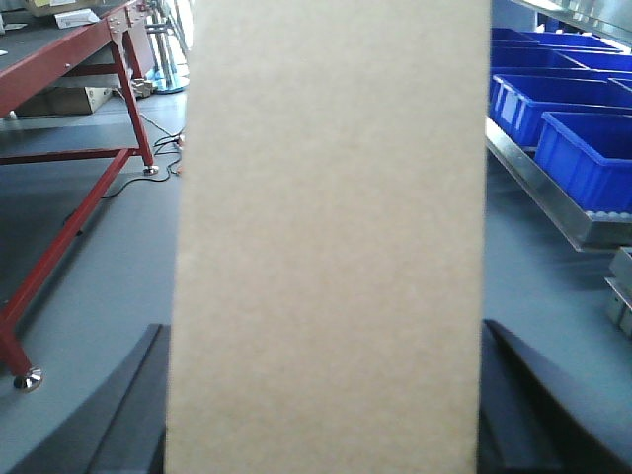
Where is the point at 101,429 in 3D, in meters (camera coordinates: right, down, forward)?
(-0.032, 0.032, 0.074)

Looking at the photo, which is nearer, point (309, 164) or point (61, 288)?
point (309, 164)

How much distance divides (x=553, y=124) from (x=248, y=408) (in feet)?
4.310

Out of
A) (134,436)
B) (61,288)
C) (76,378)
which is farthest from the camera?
(61,288)

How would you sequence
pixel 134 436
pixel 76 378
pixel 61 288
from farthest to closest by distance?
pixel 61 288 → pixel 76 378 → pixel 134 436

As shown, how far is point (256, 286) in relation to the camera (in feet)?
0.250

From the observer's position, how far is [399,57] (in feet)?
0.255

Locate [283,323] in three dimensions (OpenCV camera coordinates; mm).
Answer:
(-5, 16, 76)

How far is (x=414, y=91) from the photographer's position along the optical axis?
0.078 metres

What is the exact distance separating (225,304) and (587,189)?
163.7 cm

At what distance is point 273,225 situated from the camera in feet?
0.250

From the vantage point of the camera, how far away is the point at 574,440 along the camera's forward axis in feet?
0.230

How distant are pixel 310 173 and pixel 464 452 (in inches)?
1.94

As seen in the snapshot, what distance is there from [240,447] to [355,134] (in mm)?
52

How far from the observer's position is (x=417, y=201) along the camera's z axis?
0.251ft

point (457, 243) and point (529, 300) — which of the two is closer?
point (457, 243)

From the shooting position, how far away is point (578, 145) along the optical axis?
1307 millimetres

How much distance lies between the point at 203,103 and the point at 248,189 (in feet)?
0.050

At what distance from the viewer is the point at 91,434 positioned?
7.3 cm

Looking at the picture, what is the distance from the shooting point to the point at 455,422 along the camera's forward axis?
7.6cm

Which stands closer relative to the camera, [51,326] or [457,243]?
[457,243]

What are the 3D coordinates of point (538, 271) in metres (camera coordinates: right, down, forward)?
(0.838, 0.192, 1.847)

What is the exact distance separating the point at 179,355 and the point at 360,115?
0.047m
